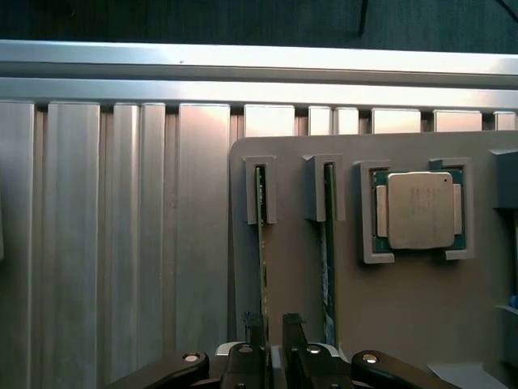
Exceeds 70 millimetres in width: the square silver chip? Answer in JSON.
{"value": false}
